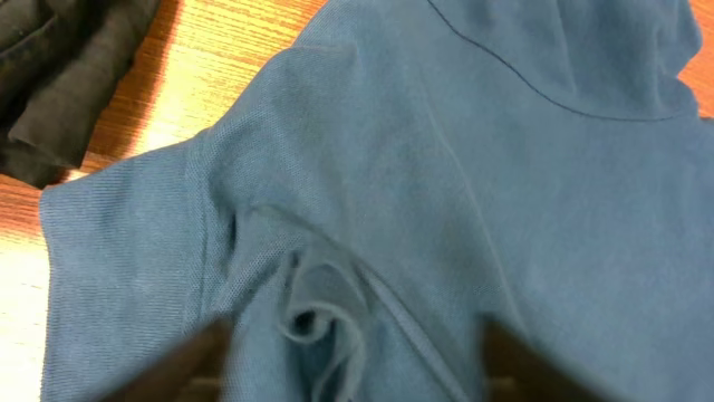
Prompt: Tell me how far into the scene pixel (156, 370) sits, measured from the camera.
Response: Somewhere near 6.4 centimetres.

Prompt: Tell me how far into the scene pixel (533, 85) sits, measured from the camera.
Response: Somewhere near 23.4 centimetres.

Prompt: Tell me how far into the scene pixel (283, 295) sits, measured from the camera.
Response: Somewhere near 17.5 centimetres.

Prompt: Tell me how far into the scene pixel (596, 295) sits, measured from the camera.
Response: Somewhere near 22.8 centimetres.

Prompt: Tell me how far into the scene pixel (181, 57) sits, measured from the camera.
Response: Somewhere near 18.9 centimetres.

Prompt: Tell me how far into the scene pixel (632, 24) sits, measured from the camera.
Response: Somewhere near 25.7 centimetres.

